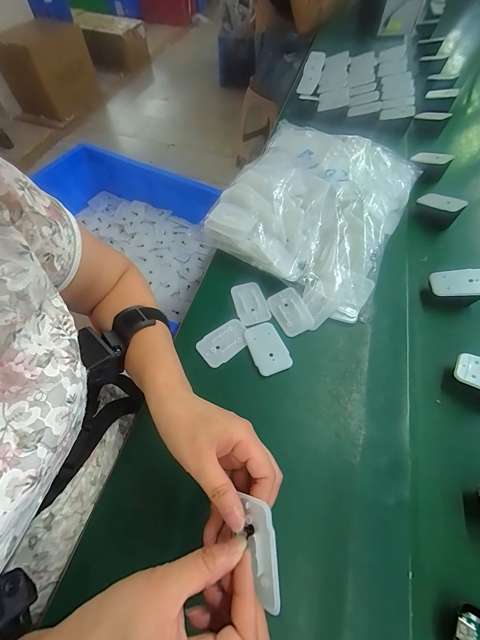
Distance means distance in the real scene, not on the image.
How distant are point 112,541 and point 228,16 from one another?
236.4 cm

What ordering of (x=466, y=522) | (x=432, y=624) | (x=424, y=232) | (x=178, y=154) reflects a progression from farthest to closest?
(x=178, y=154)
(x=424, y=232)
(x=466, y=522)
(x=432, y=624)

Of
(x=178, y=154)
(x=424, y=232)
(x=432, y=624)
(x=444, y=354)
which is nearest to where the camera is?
(x=432, y=624)

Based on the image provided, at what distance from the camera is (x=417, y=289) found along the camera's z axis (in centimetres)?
41.7

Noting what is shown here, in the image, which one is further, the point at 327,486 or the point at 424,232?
the point at 424,232

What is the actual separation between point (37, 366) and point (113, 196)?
79.5cm

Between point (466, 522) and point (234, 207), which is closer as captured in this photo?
point (466, 522)

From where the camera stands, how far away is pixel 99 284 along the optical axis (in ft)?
0.98

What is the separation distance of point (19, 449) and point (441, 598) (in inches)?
14.19

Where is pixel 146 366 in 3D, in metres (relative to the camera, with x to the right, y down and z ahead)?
(-0.084, 0.042, 0.250)

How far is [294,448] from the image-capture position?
0.31 meters

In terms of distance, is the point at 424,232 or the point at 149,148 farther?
the point at 149,148

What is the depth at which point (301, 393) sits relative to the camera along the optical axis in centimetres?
33.2

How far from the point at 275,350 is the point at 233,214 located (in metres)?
0.21

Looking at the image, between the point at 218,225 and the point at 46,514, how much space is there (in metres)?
0.38

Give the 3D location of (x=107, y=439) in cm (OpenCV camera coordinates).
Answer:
(-14.9, 13.4, 31.3)

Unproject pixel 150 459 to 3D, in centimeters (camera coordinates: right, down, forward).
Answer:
(-10.1, 15.6, 31.2)

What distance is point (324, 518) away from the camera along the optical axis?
0.912 ft

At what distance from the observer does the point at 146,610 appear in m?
0.17

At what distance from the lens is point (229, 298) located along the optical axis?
399mm

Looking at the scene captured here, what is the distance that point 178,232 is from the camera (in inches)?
30.10

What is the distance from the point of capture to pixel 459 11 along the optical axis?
4.129 feet

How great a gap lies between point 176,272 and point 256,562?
61.8 centimetres
